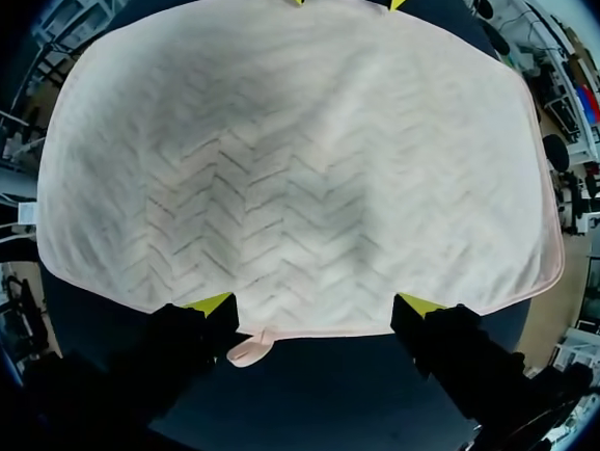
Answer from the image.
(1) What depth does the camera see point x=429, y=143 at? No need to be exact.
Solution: about 6 inches
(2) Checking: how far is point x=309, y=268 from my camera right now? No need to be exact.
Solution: about 6 inches
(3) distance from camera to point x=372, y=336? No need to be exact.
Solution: about 6 inches
